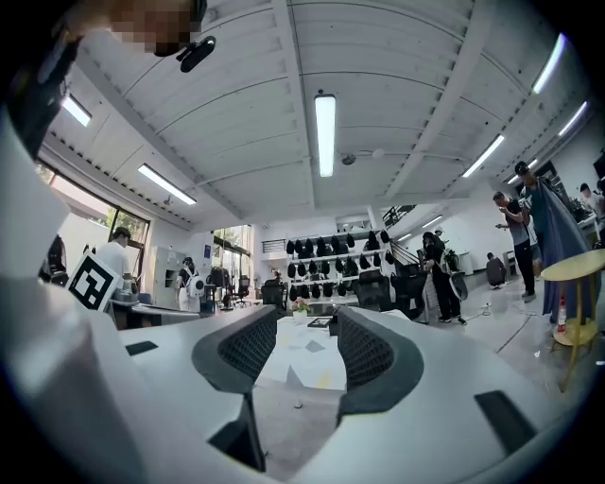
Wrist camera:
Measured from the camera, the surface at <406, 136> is 1.63 m away.
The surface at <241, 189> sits 2.66 m from the camera.
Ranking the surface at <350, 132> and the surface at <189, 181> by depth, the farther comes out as the surface at <189, 181>.
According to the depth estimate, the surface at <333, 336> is 0.54 m from the camera.
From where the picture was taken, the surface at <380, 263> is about 2.39 m away.
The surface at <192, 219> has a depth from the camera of 3.58 m.
